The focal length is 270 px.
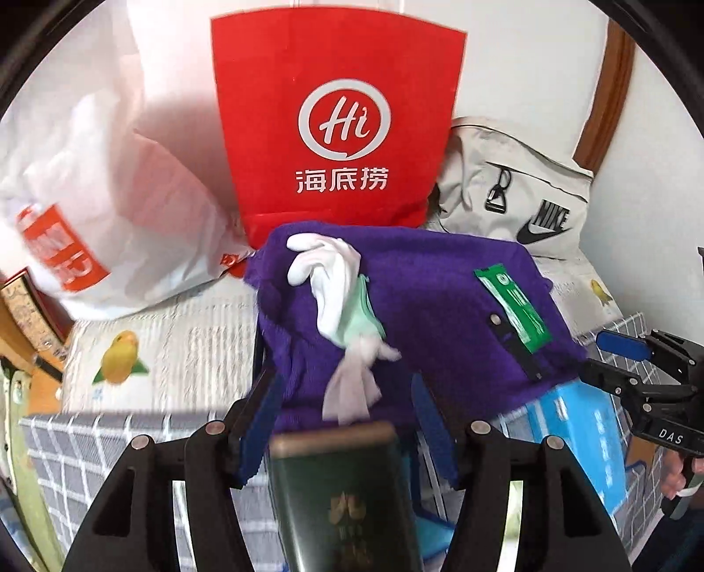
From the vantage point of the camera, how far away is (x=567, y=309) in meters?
0.306

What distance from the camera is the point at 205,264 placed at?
0.255 m

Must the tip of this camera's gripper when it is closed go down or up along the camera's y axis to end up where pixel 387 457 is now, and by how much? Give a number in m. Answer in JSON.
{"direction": "down", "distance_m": 0.055}

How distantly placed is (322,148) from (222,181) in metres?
0.150

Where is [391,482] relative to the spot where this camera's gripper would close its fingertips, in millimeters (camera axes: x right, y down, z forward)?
(26, 68, 1)

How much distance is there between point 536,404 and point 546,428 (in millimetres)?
28

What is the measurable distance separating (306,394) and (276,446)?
0.237 feet

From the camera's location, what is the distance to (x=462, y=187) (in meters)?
0.309

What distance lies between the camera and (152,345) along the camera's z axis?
0.227 metres

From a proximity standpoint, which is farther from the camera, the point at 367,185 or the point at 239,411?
the point at 367,185

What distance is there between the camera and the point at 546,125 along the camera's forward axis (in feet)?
1.115

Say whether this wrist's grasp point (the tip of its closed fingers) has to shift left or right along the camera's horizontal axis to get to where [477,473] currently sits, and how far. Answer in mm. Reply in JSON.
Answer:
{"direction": "right", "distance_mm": 34}

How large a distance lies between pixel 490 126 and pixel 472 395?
316 mm

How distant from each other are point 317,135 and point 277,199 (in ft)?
0.273

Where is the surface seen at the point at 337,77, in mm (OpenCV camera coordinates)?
(-8, -192, 168)

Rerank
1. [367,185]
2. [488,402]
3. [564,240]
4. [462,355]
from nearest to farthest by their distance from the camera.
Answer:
[488,402] < [462,355] < [367,185] < [564,240]

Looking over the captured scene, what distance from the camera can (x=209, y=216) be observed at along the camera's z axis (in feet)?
0.815

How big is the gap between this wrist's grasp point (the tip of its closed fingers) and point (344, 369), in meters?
0.072

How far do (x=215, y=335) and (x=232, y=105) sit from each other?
8.56 inches

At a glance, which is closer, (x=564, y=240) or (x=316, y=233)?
(x=316, y=233)

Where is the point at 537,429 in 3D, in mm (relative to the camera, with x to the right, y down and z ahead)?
(186, 122, 196)

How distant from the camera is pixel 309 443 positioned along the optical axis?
0.142 metres

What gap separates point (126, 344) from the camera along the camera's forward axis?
0.221m

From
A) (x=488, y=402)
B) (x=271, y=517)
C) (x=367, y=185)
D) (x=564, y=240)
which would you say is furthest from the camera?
(x=564, y=240)

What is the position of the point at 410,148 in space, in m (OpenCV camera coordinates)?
(0.064, -0.161, 0.238)

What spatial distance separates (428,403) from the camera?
90 millimetres

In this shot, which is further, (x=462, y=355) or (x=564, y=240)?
(x=564, y=240)
